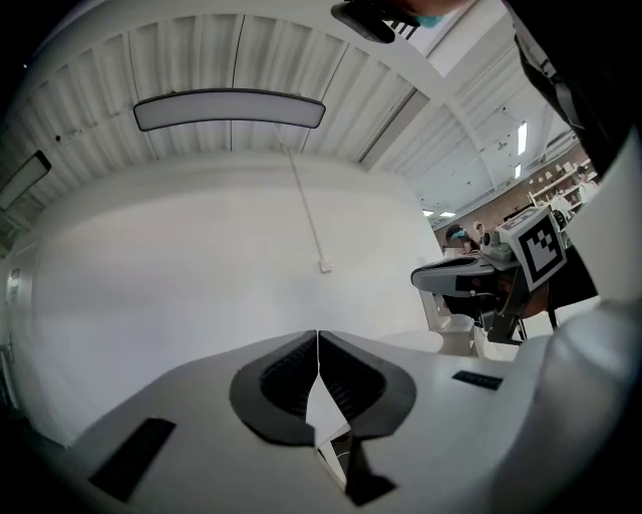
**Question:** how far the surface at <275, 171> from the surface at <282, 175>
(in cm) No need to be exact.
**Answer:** about 8 centimeters

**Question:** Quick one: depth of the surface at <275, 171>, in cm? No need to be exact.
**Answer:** about 120 centimeters

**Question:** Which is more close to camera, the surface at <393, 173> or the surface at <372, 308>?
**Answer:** the surface at <372, 308>

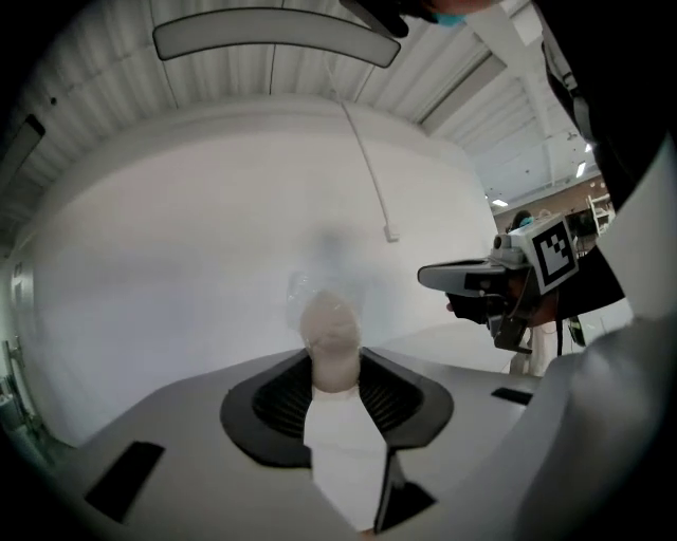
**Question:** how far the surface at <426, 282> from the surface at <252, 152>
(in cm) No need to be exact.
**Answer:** about 118 centimeters

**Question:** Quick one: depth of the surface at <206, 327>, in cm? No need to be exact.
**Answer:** about 61 centimeters

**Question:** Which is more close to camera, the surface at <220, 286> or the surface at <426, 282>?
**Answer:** the surface at <426, 282>

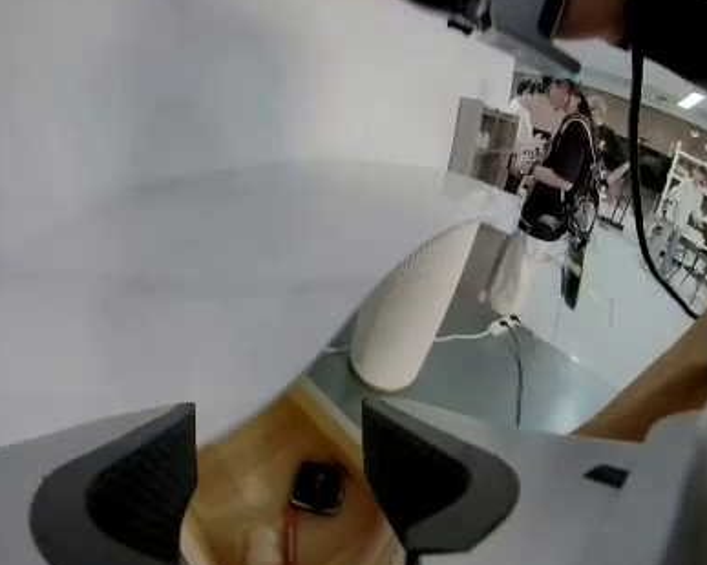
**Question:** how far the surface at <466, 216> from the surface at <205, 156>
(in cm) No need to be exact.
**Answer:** about 63 centimeters

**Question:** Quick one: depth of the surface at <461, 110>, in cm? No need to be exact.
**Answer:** about 132 centimeters

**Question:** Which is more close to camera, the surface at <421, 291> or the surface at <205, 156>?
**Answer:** the surface at <205, 156>

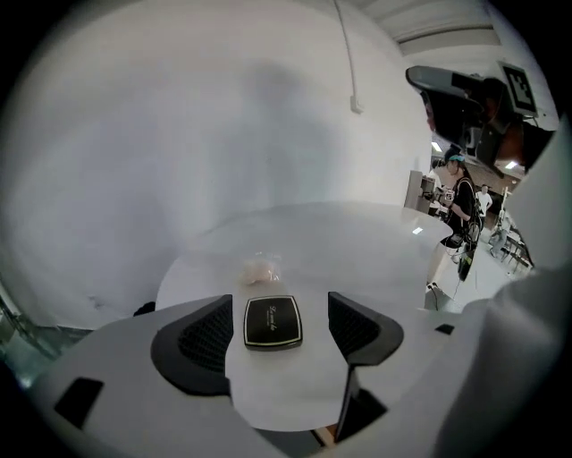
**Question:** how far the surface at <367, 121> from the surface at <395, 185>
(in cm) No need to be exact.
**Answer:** about 62 centimeters

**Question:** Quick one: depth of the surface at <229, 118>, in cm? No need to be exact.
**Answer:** about 39 centimeters

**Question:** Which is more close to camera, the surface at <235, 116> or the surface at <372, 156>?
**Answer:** the surface at <235, 116>

